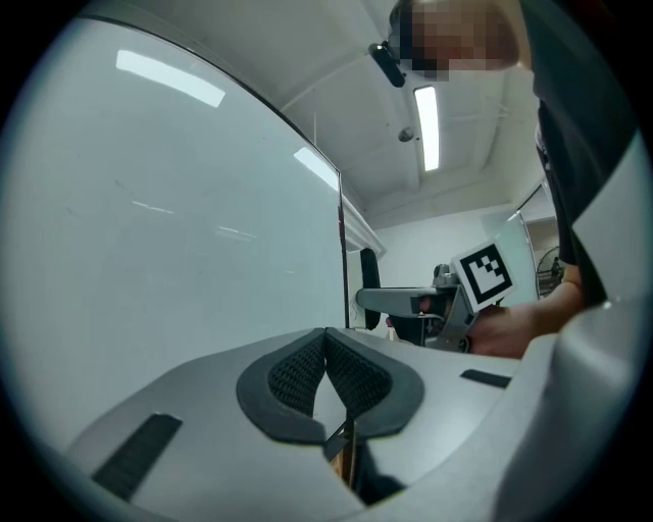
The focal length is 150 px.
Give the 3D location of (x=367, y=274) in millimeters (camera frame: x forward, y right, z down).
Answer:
(205, 57, 22)

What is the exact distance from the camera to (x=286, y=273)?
29.1 cm

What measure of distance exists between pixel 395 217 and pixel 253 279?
3516mm

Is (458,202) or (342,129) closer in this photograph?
(342,129)

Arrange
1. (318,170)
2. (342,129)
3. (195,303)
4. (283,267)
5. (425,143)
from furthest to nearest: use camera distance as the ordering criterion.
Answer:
(342,129)
(425,143)
(318,170)
(283,267)
(195,303)

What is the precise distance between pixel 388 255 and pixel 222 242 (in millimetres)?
3238

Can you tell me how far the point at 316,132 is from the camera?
185.6 cm

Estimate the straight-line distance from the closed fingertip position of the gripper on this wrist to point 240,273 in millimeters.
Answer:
174

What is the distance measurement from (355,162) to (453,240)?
7.827ft

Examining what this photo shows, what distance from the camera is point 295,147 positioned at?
1.233 feet

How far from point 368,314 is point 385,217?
11.550 feet

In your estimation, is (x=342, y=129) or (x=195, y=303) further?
(x=342, y=129)

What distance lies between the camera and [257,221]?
0.25m

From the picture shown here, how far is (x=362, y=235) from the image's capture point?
222.8 cm

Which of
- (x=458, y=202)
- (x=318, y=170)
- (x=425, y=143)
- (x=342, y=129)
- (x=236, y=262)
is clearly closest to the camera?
(x=236, y=262)

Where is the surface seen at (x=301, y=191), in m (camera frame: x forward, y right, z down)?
(0.370, -0.063, -0.172)

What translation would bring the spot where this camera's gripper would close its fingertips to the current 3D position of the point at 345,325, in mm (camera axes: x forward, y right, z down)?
(332, 50, 151)

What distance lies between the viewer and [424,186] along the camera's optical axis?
2.96 m

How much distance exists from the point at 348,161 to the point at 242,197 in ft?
9.18

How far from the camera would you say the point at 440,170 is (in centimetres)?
260.5

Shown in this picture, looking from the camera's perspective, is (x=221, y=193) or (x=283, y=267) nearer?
(x=221, y=193)

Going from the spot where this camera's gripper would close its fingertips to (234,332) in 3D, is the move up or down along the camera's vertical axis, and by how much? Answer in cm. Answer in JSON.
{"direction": "down", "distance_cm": 5.2}

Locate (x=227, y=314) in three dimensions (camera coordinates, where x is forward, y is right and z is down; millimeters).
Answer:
(184, -137, 78)

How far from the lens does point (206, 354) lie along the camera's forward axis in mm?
147

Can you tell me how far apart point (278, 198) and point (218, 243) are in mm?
160

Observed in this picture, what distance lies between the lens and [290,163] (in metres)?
0.35

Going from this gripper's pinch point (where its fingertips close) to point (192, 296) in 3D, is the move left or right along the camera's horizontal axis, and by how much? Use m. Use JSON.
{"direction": "left", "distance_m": 0.172}
